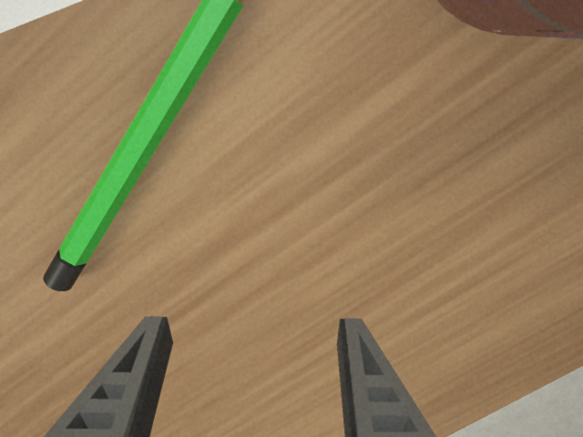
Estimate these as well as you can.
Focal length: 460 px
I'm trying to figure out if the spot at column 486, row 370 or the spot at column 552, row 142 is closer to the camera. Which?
The closer one is the spot at column 552, row 142.
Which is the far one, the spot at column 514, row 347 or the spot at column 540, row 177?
I think the spot at column 514, row 347.
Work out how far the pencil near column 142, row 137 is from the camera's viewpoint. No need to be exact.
I'd estimate 6 inches.
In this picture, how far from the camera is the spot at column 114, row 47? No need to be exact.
It's roughly 6 inches from the lens.
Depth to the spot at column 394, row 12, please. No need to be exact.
It's 5 inches away.
